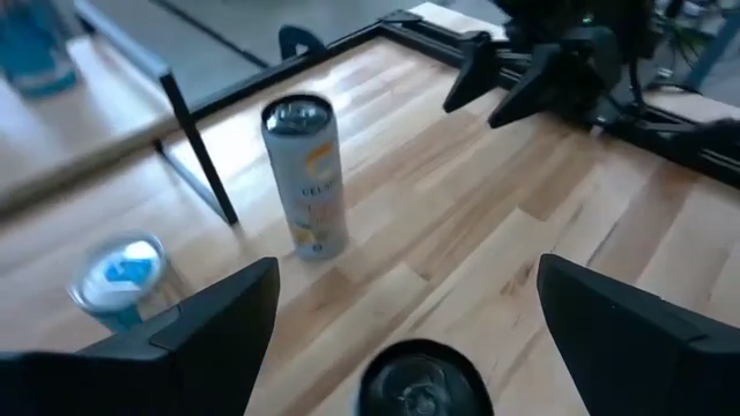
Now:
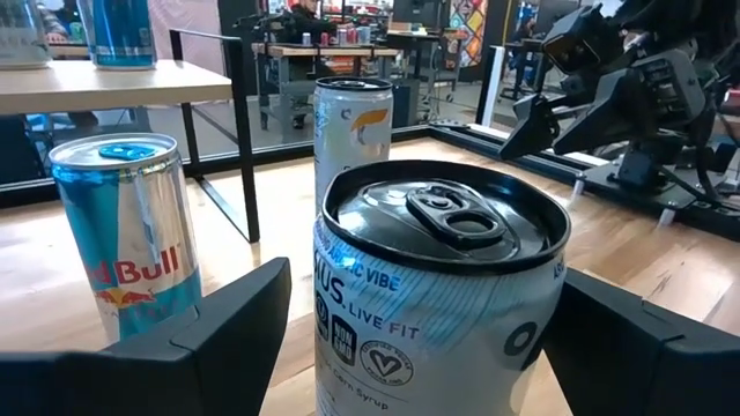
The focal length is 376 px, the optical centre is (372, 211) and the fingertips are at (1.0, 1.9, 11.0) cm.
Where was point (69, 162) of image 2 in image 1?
[88, 296]
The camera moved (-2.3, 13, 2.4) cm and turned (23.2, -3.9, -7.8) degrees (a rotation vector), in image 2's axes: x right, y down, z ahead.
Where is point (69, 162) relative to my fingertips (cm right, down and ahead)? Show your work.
Same point in image 1: (88, 296)
Lens distortion: small
Without the rotation = (88, 296) rotated by (-23.2, 3.9, 7.8) degrees = (62, 426)
Shift in y = 426 - 162 = 264 px
Pixels from centre = 426 - 211 = 215 px
Depth = (focal length · move down - pixels from centre · move ahead) / shift = (376 · 13 - 215 · 2.4) / 264 = (4888 - 516) / 264 = 4372 / 264 = 16.6 cm
Right of the camera = (x - centre x) · depth / focal length = (69 - 372) · 16.6 / 376 = -13.4 cm
Down from the camera = (y - centre y) · depth / focal length = (162 - 211) · 16.6 / 376 = -2.2 cm
Offset = (right, down, depth) - fingertips = (-13.4, -2.2, 16.6) - (1.0, 1.9, 11.0) = (-14.4, -4.1, 5.6) cm
Would the fingertips close on that exact spot? no
